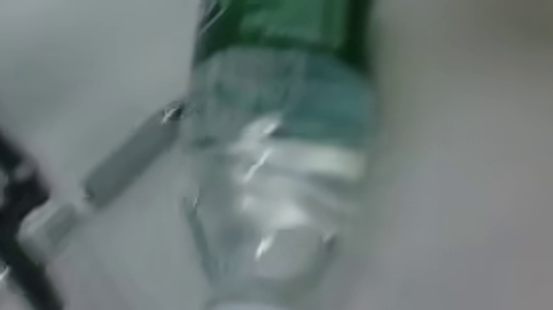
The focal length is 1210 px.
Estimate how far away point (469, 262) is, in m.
0.372
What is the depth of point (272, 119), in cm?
36.1
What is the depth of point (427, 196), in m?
0.389
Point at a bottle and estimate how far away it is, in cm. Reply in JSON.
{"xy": [280, 119], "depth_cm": 36.1}
